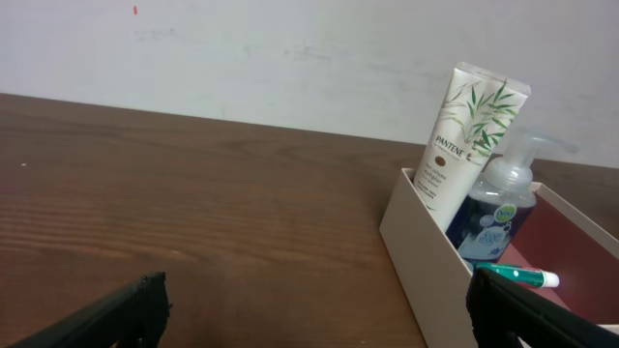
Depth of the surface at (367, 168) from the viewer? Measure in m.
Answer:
0.534 metres
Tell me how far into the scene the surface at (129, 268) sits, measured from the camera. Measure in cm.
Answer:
28.6 centimetres
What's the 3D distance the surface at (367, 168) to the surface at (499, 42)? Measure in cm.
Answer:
34.1 centimetres
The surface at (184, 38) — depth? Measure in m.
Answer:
0.512 metres
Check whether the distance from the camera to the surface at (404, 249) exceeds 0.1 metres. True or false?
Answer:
true
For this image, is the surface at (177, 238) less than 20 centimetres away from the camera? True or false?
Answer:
false
